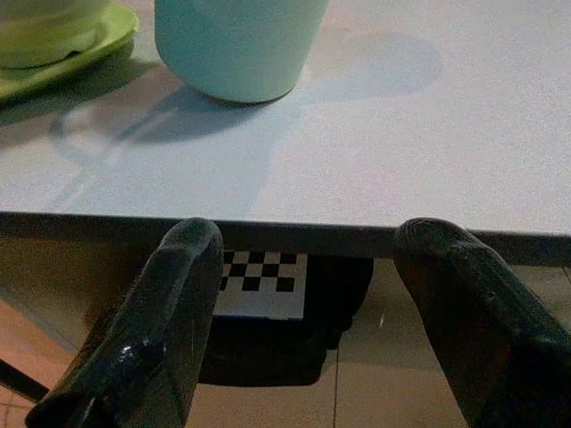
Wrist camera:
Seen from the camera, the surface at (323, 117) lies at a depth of 6.9in.
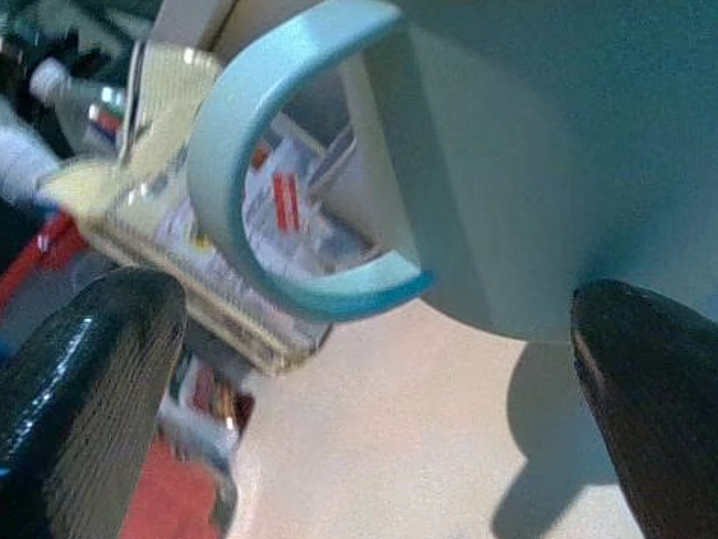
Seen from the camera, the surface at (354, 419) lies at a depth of 13.2in.
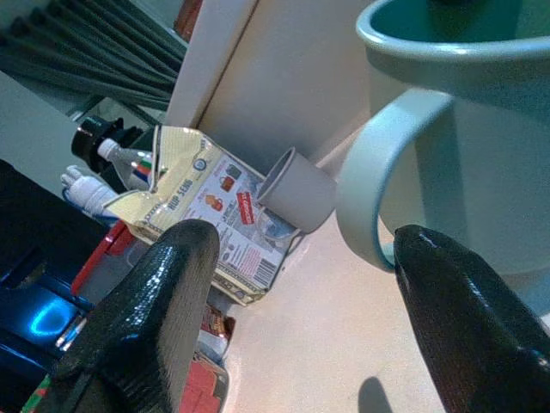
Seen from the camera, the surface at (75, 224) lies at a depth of 23.7in.
